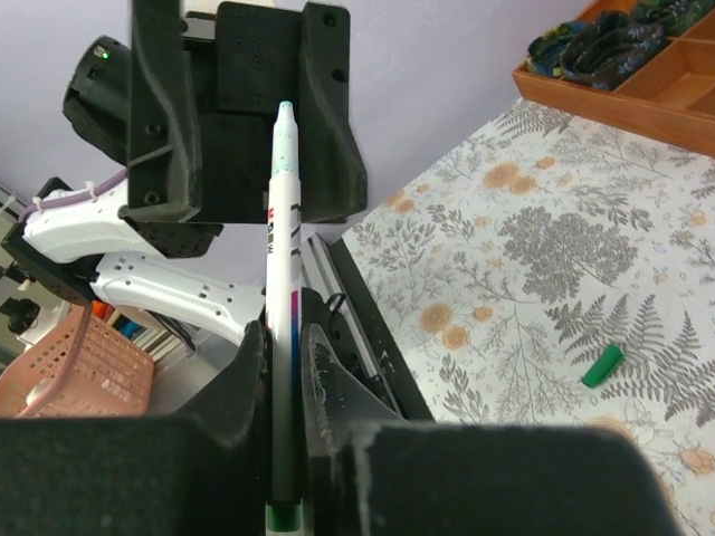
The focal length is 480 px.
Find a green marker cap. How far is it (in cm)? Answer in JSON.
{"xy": [606, 365], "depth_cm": 40.3}
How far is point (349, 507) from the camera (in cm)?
3.7
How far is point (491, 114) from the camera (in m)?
0.759
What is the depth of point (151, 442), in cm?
3.3
